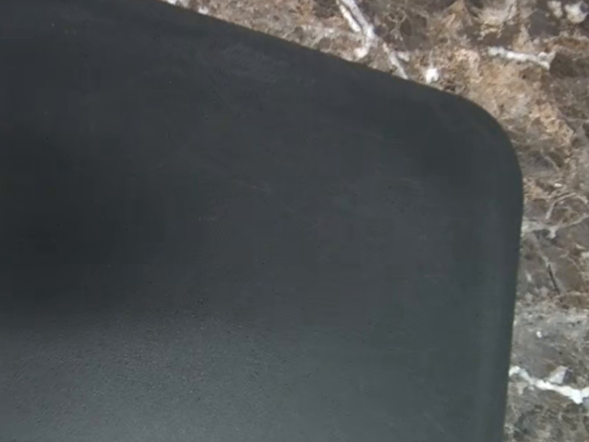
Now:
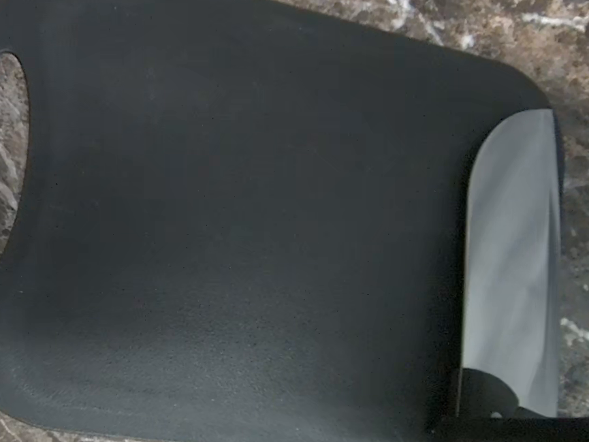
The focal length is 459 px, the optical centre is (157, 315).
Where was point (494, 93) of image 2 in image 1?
[458, 132]
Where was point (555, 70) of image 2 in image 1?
[518, 108]
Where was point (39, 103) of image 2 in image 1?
out of view
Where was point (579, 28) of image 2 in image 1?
[543, 65]
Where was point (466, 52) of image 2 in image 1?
[430, 86]
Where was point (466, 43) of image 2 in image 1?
[431, 76]
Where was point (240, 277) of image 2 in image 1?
[184, 326]
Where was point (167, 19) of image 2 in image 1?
[111, 39]
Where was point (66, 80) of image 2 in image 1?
out of view
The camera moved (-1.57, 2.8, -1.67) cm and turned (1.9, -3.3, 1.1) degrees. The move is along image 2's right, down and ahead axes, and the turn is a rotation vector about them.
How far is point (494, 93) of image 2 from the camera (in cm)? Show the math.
Match in image 1: (458, 132)
Lens distortion: small, but non-square pixels can throw off triangulation
Depth by eye ≈ 24.8 cm
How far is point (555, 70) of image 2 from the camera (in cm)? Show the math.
Match in image 1: (518, 108)
Lens distortion: small, but non-square pixels can throw off triangulation
Depth by eye ≈ 25.9 cm
